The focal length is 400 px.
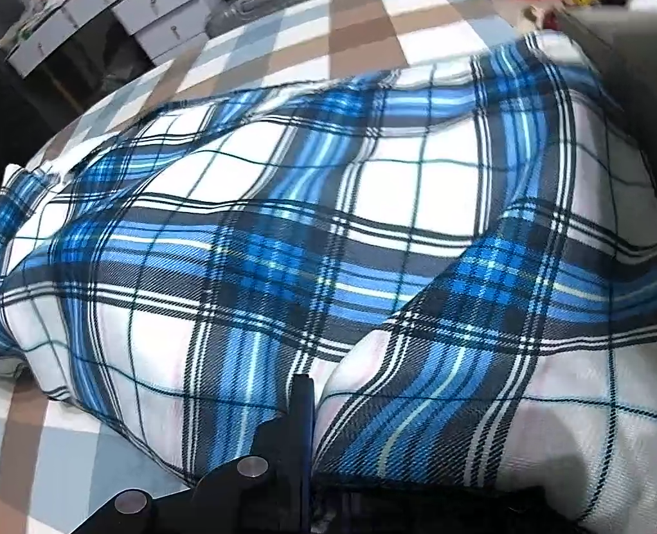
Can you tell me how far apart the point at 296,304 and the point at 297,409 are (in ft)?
0.153

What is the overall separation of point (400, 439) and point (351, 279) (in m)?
0.071

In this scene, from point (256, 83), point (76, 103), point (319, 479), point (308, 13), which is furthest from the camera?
point (76, 103)

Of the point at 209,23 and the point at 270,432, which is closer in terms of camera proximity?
the point at 270,432

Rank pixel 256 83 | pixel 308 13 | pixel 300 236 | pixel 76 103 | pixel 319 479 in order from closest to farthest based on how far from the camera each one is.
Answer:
1. pixel 319 479
2. pixel 300 236
3. pixel 256 83
4. pixel 308 13
5. pixel 76 103

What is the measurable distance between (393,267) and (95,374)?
14.0 centimetres

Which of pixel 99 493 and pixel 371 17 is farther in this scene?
pixel 371 17

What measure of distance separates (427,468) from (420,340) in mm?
33

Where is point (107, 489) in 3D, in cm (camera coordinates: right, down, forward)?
(-10.8, 10.7, 15.0)

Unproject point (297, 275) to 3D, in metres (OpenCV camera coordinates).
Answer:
(-0.011, 0.003, 0.142)

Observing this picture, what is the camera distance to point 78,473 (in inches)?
6.30

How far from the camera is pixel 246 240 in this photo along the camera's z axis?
0.146m

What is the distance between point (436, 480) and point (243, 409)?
78mm

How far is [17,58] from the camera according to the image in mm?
1197

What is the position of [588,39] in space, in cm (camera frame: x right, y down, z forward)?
(13.1, -11.7, 14.5)

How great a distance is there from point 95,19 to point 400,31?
1.689m

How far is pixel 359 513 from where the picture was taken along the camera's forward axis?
68 millimetres

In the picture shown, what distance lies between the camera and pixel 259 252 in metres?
0.144

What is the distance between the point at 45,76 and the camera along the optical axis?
143.1cm

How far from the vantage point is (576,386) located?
6.9 cm

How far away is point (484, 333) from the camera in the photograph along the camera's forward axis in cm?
8.8

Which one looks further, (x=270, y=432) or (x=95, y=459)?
(x=95, y=459)

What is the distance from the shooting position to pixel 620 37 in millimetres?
130
